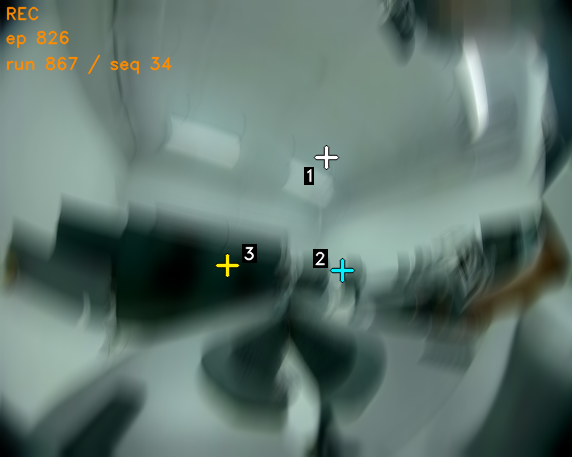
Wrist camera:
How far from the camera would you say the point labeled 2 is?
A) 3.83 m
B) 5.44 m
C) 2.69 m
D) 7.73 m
A) 3.83 m
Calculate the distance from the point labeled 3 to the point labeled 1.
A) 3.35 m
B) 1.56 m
A) 3.35 m
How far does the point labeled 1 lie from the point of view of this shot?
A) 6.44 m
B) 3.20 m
B) 3.20 m
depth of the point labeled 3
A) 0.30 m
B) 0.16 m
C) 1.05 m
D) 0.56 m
D) 0.56 m
